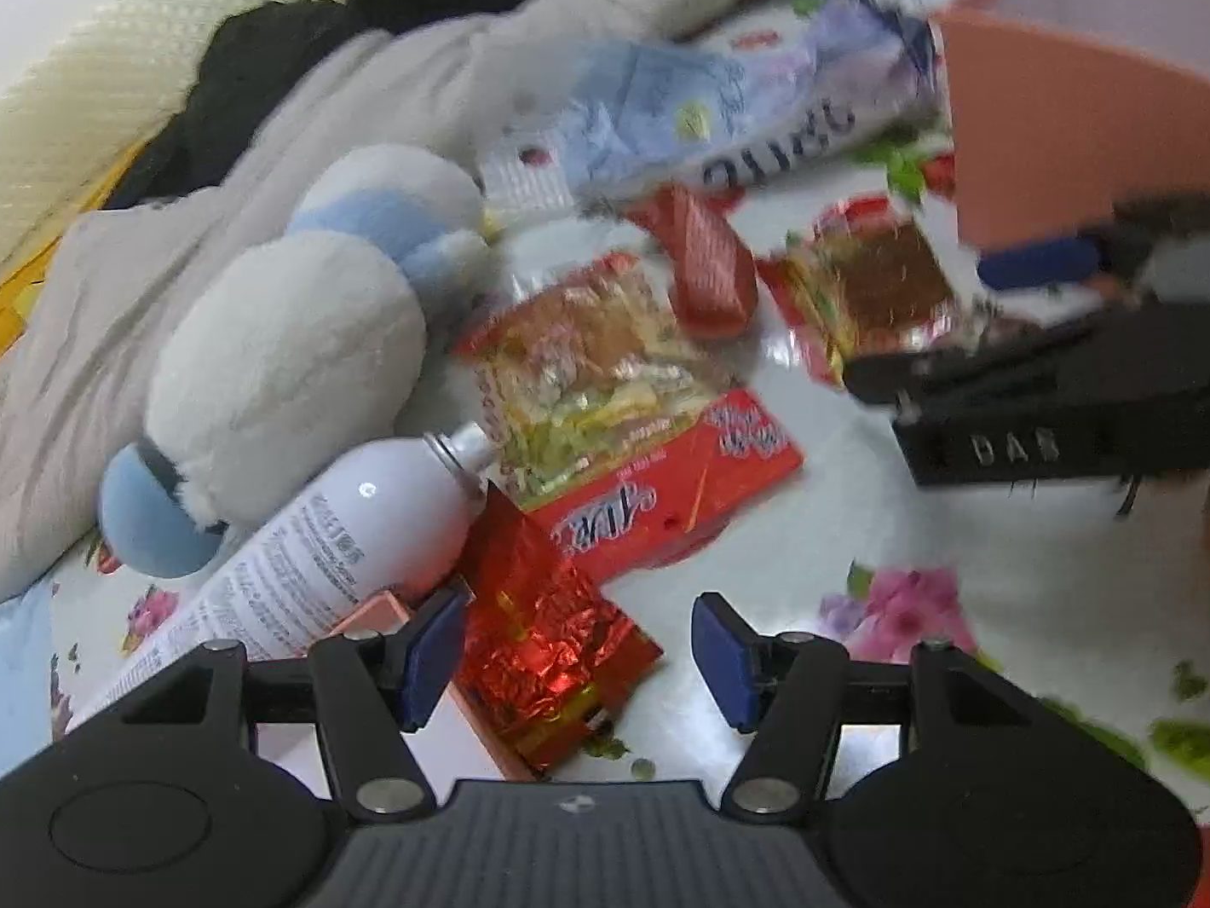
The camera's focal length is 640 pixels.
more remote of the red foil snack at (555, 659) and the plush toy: The plush toy
